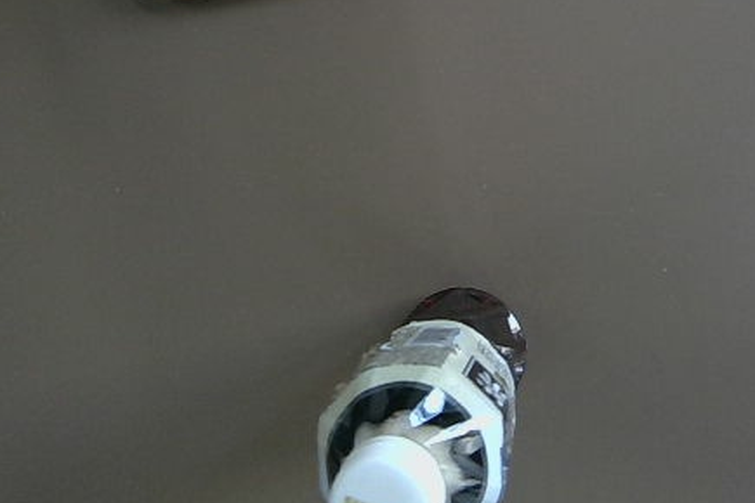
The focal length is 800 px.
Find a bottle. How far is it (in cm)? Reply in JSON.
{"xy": [415, 437], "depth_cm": 23.7}
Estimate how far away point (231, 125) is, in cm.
44.4
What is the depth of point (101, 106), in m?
0.453
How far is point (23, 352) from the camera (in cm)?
45.4
